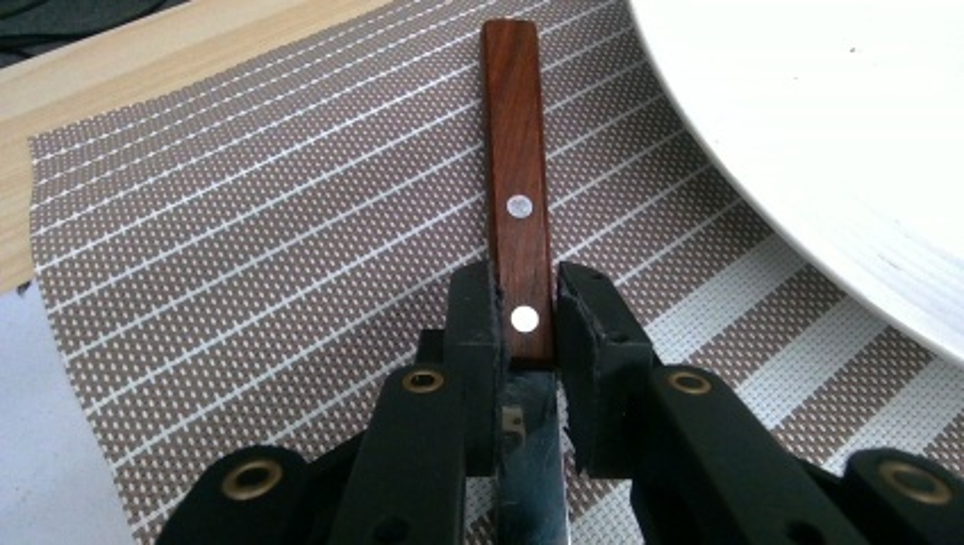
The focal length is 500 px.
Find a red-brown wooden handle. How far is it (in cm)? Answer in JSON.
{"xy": [510, 39], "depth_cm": 12.4}
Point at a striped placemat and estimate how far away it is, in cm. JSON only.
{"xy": [260, 216], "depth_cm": 12.0}
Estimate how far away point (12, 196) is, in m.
0.128
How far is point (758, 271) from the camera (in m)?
0.123
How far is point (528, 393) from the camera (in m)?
0.090
